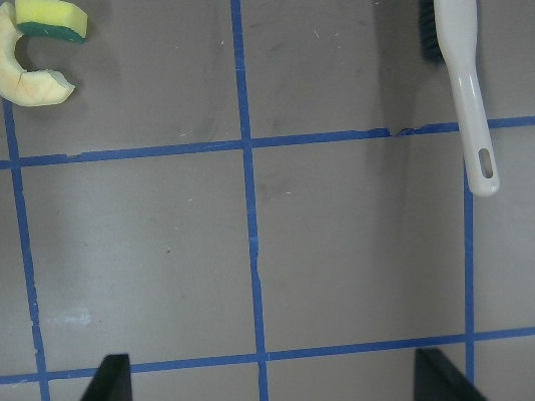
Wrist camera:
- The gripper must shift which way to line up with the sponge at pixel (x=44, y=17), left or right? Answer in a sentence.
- Compared with the jaws, the sponge at pixel (x=44, y=17) is off to the left.
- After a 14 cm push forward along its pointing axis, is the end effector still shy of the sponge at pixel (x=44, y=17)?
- Yes
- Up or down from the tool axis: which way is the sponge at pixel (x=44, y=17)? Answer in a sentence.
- To aim directly at the sponge at pixel (x=44, y=17), the end effector must shift, in its own frame, up.
